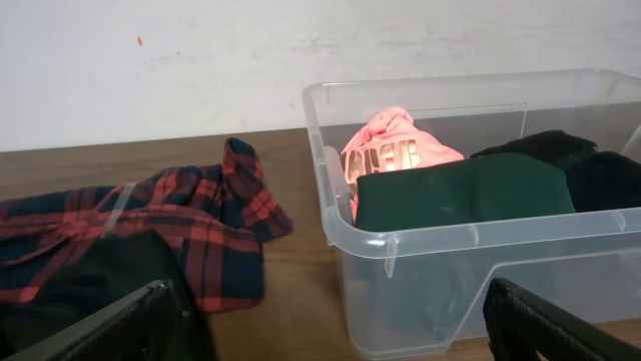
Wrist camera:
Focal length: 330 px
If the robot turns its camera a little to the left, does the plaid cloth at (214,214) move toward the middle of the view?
Yes.
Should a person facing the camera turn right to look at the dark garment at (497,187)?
No.
